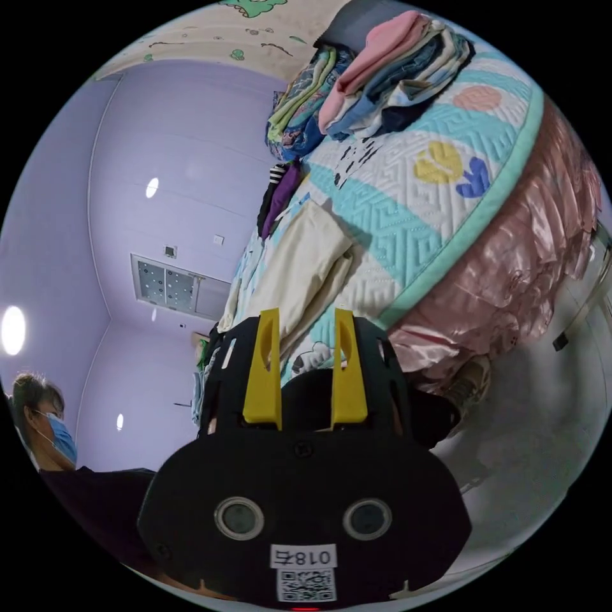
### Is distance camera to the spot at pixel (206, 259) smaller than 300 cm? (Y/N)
Y

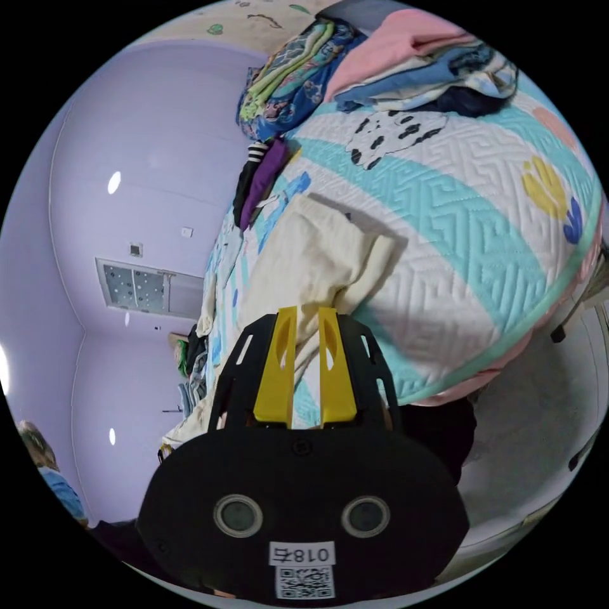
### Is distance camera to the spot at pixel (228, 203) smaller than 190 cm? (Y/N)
Y

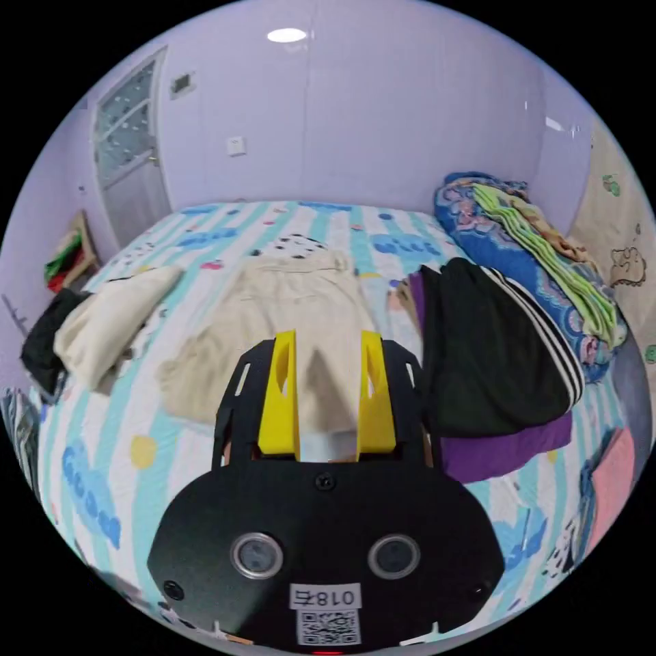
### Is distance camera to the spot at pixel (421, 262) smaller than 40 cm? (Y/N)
N

